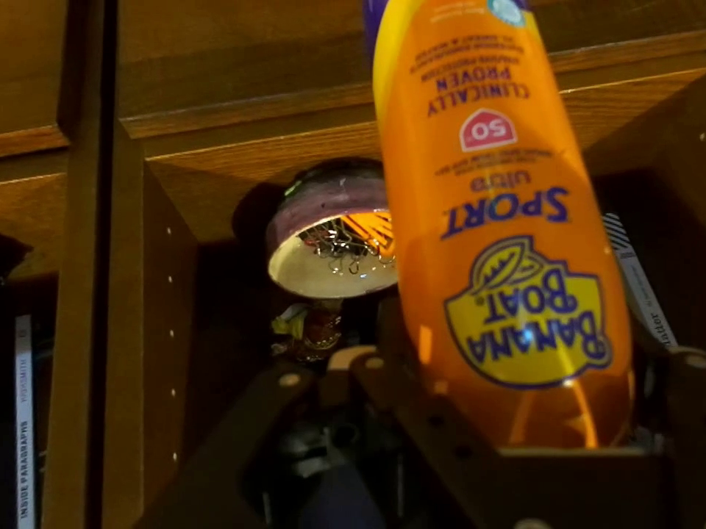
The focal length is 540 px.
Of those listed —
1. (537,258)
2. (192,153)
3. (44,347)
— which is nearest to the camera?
(537,258)

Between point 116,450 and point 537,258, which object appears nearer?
point 537,258

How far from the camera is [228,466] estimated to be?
0.304ft

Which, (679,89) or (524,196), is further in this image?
(679,89)

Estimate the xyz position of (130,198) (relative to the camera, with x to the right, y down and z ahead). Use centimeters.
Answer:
(-11.3, -3.4, 28.7)

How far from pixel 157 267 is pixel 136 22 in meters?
0.147

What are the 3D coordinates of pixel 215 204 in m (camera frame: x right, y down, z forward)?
(-0.084, -0.037, 0.342)

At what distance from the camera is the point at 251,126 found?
0.987 feet

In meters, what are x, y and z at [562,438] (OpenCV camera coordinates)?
(0.047, 0.039, 0.116)

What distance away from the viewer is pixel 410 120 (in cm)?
15.2

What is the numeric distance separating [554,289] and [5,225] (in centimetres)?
32.1

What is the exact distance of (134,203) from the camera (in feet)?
0.936

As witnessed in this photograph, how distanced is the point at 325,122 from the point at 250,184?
2.47 inches

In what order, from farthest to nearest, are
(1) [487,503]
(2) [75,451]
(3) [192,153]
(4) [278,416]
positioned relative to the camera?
(3) [192,153] → (2) [75,451] → (4) [278,416] → (1) [487,503]

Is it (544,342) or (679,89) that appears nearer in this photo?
(544,342)

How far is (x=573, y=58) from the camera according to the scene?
300 millimetres

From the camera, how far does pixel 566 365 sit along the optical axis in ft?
0.387

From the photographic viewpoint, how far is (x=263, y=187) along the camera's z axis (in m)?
0.336

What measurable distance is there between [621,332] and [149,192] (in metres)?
0.248

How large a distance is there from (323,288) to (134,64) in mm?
174

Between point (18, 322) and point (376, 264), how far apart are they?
0.941 feet

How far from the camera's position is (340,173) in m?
0.311

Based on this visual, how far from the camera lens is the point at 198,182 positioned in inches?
12.63
